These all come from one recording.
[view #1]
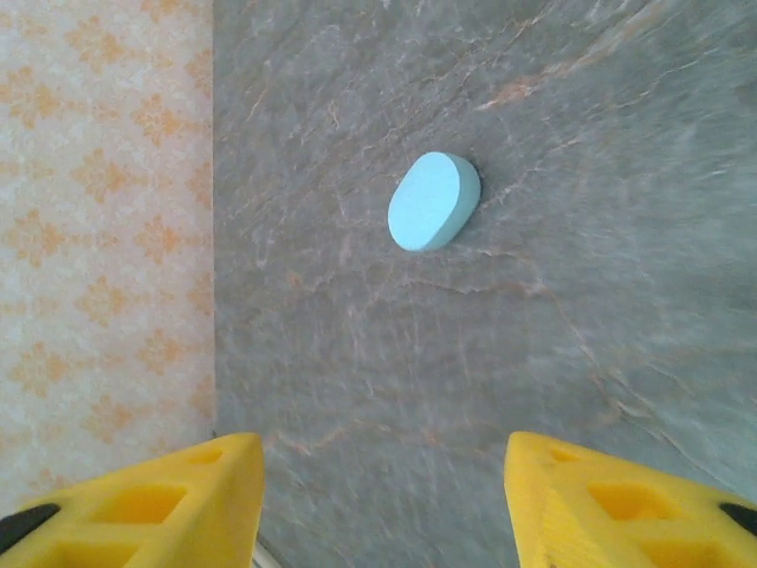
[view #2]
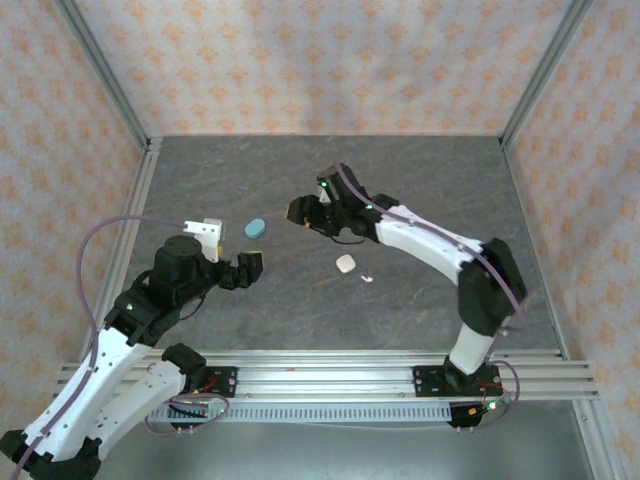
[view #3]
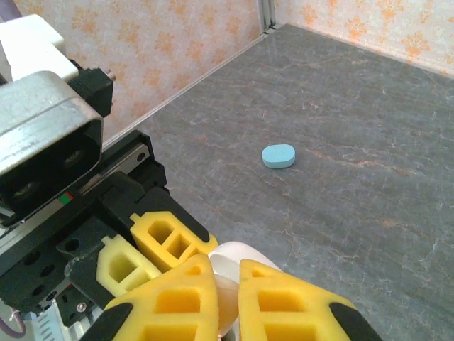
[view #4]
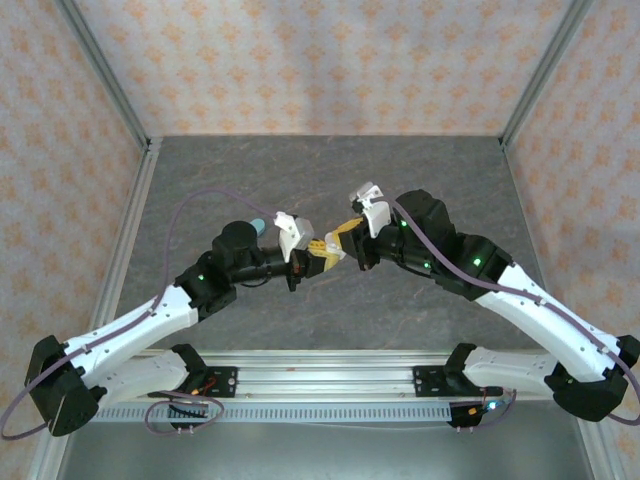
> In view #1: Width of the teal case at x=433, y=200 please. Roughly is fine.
45 mm, roughly.
